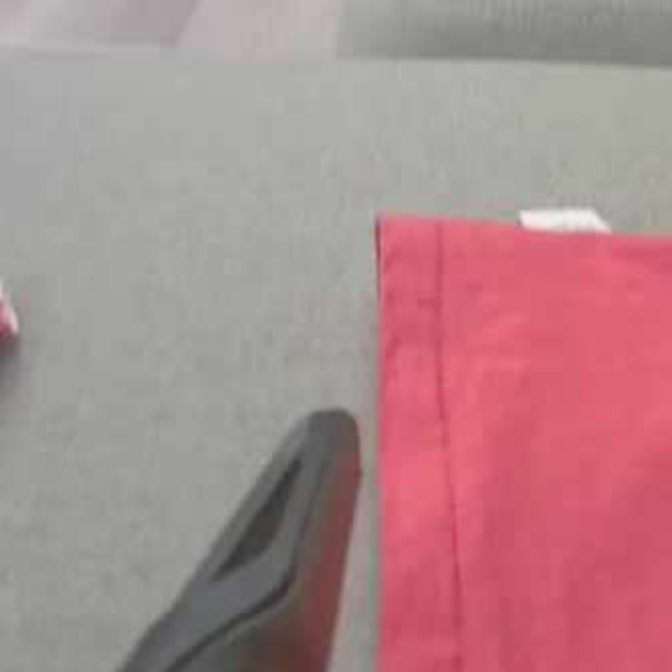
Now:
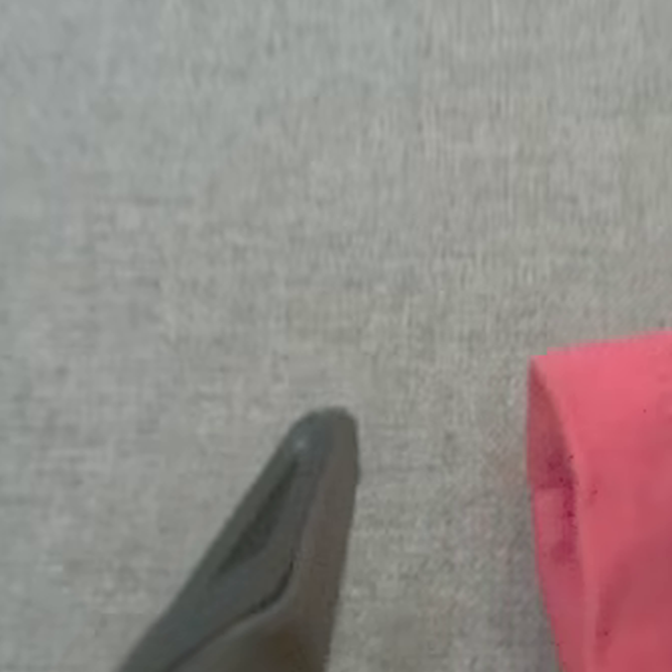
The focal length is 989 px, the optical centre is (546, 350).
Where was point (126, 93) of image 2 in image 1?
[209, 202]
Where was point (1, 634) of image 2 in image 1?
[145, 359]
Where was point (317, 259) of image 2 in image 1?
[293, 250]
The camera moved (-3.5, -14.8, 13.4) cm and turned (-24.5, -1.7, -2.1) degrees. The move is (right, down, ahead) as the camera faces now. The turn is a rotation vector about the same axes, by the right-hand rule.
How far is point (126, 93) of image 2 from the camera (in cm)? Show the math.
Match in image 1: (209, 202)
Lens distortion: small
With the camera's turn undone = (209, 202) rotated by (24.5, 1.7, 2.1) degrees = (199, -303)
Disparity in y = -303 - 93 = -396 px
Pixels from centre = -303 - 350 = -653 px
Depth = (focal length * move down - pixels from centre * move ahead) / disparity = (989 * (-14.8) - (-653) * 13.4) / (-396) = (-14637.2 - (-8750.2)) / (-396) = -5887 / (-396) = 14.9 cm
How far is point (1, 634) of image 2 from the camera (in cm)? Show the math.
Match in image 1: (145, 359)
Lens distortion: too large to triangulate
Depth: about 11.6 cm
